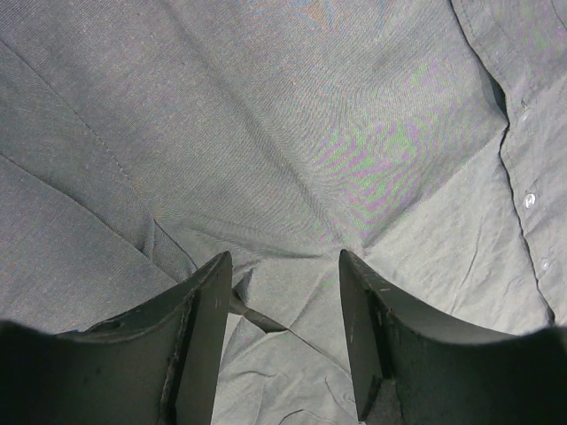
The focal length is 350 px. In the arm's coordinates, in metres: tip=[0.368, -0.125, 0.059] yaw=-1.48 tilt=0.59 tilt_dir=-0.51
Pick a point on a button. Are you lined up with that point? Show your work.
Button: at (530, 198)
Going straight down, the gripper lands at: (255, 218)
Offset right in the image ≈ 0.231 m
Offset up in the image ≈ -0.023 m (as if seen from straight overhead; perspective puts the point's pixel above the landing spot)
Image right, in the arm's axes = (cos(yaw), sin(yaw)) = (cos(-1.48), sin(-1.48)) = (0.091, -0.996)
Image up, in the arm's axes = (-sin(yaw), cos(yaw)) = (0.996, 0.091)
Move = offset right × image right + offset up × image up = 0.231 × (0.091, -0.996) + (-0.023) × (0.996, 0.091) = (-0.002, -0.232) m
New position = tip + move = (0.368, -0.125) + (-0.002, -0.232) = (0.366, -0.357) m
Length of the move = √((-0.002)² + (-0.232)²) = 0.232 m
Lined up (within 0.02 m)? 0.232 ≥ 0.02, so no
